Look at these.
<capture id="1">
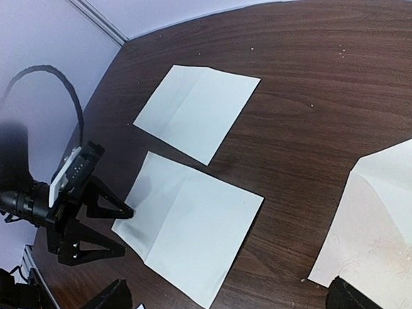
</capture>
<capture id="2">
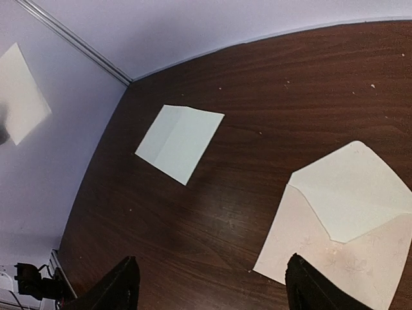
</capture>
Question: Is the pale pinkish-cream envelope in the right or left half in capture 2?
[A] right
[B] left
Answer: A

